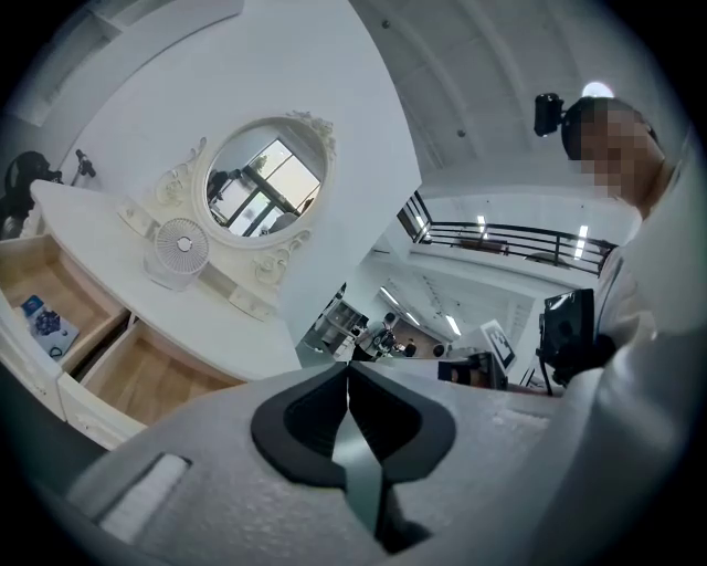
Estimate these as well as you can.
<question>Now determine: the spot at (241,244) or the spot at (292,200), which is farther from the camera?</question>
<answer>the spot at (292,200)</answer>
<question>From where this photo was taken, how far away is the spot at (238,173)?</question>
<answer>0.562 m</answer>
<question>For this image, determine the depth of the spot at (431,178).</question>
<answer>3.870 m</answer>
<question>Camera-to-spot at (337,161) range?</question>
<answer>0.696 m</answer>
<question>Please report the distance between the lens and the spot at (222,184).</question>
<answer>0.535 m</answer>
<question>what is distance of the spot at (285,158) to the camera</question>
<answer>0.645 m</answer>
